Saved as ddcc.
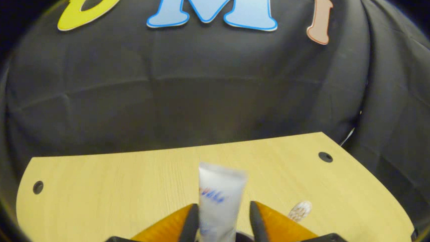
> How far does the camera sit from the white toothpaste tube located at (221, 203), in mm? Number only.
105
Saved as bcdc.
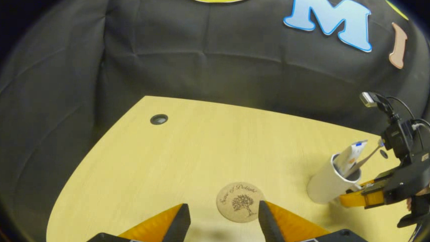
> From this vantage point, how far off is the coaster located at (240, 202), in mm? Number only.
277
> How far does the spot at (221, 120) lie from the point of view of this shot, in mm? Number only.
528
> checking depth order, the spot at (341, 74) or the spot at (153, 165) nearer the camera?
spot at (153, 165)
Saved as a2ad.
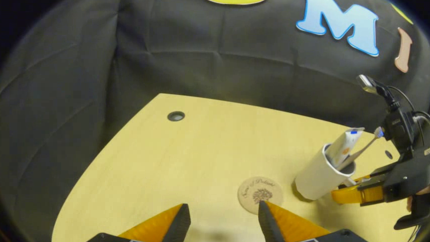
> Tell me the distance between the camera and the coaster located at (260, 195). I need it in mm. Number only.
297
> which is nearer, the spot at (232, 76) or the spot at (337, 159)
spot at (337, 159)
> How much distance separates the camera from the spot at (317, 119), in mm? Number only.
587
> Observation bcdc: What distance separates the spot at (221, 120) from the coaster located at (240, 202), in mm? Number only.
313
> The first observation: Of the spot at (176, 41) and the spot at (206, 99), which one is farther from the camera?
spot at (206, 99)
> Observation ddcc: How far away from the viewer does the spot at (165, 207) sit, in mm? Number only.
263
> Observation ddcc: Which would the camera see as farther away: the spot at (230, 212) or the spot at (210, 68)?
spot at (210, 68)
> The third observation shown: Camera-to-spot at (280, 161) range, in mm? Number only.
385
